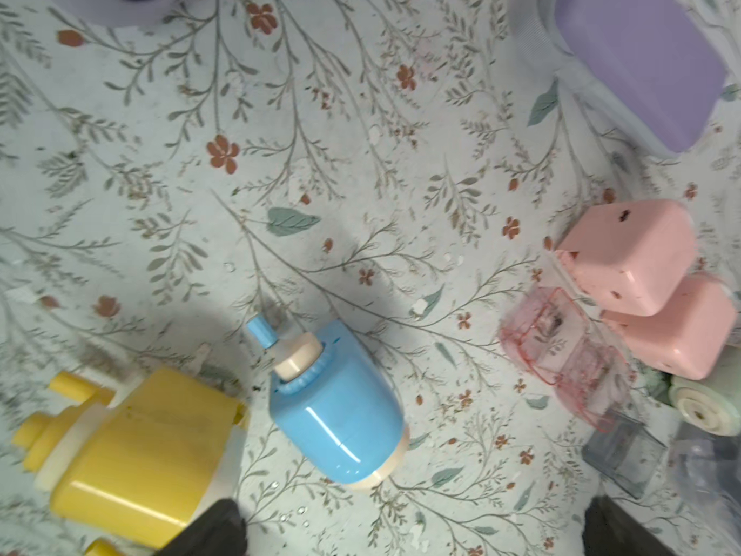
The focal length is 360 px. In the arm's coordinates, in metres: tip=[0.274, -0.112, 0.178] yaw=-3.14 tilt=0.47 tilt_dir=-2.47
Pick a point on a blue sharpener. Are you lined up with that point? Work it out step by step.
Blue sharpener: at (338, 406)
Where the gripper would land: (354, 387)
Error right in the image ≈ -0.008 m
Error up in the image ≈ -0.006 m
Image right, in the arm's axes = (cos(yaw), sin(yaw)) = (cos(-3.14), sin(-3.14)) = (-1.000, -0.002)
Image up, in the arm's axes = (-sin(yaw), cos(yaw)) = (0.002, -1.000)
Move = error right × image right + error up × image up = -0.008 × (-1.000, -0.002) + (-0.006) × (0.002, -1.000) = (0.008, 0.006) m
New position = tip + move = (0.274, -0.112) + (0.008, 0.006) = (0.282, -0.106) m
Distance to move = √(0.008² + 0.006²) = 0.010 m
Lined up (within 0.02 m)? 0.010 < 0.02, so yes
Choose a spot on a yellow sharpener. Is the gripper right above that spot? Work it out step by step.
Yellow sharpener: at (137, 446)
Where the gripper would land: (354, 387)
Error right in the image ≈ -0.091 m
Error up in the image ≈ -0.013 m
Image right, in the arm's axes = (cos(yaw), sin(yaw)) = (cos(-3.14), sin(-3.14)) = (-1.000, -0.002)
Image up, in the arm's axes = (-sin(yaw), cos(yaw)) = (0.002, -1.000)
Move = error right × image right + error up × image up = -0.091 × (-1.000, -0.002) + (-0.013) × (0.002, -1.000) = (0.091, 0.013) m
New position = tip + move = (0.274, -0.112) + (0.091, 0.013) = (0.365, -0.099) m
Distance to move = √(0.091² + 0.013²) = 0.092 m
Lined up (within 0.02 m)? 0.092 ≥ 0.02, so no
